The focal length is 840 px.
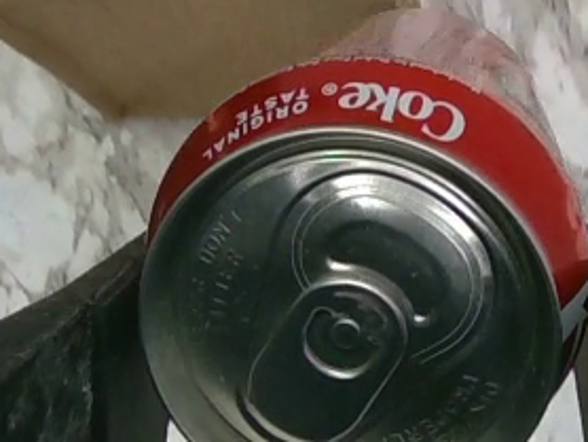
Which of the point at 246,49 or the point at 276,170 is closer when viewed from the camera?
the point at 276,170

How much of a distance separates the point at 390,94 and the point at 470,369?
3.9 centimetres

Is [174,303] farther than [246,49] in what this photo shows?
No

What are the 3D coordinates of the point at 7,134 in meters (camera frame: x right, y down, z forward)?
(-0.132, -0.041, 0.408)

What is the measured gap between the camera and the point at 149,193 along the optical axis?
403mm

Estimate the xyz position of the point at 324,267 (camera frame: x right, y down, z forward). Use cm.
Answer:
(0.4, 0.6, 11.0)

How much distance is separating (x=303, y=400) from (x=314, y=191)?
0.029 metres

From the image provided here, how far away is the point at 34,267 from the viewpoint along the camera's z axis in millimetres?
405

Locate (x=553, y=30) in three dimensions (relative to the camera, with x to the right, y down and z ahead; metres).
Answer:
(0.128, -0.094, 0.394)

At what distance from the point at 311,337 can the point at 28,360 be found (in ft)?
0.117

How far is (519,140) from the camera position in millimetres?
111

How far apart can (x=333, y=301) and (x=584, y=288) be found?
3.6 centimetres

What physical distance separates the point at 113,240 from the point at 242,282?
0.985 ft

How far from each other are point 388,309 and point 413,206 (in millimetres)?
14

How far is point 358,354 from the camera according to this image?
0.367 feet

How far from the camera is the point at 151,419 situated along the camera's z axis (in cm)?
12.5

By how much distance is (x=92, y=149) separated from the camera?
15.95 inches

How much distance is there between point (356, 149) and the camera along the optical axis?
0.348 ft

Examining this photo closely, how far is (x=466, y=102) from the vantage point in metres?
0.111

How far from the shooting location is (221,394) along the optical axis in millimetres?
119
